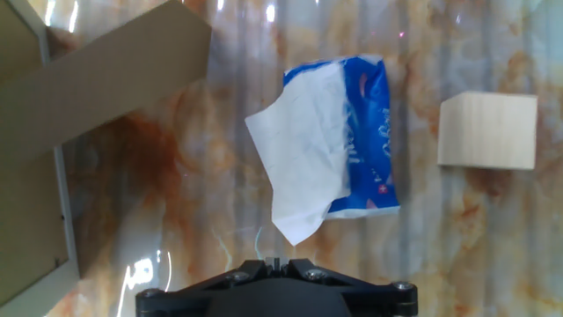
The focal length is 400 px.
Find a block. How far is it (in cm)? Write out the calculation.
Location: (487, 119)
Endpoints: (485, 167), (490, 93)
Apparent size = √((490 − 485)² + (167 − 93)²) = 74 px
Real size ≈ 6.2 cm
Depth = focal length × real size / apparent size = 400 × 6.2 / 74 = 33.5 cm
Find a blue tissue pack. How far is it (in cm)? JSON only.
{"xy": [370, 201], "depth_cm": 33.9}
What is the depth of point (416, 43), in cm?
39.2
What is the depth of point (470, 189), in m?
0.383
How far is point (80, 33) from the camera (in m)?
0.401
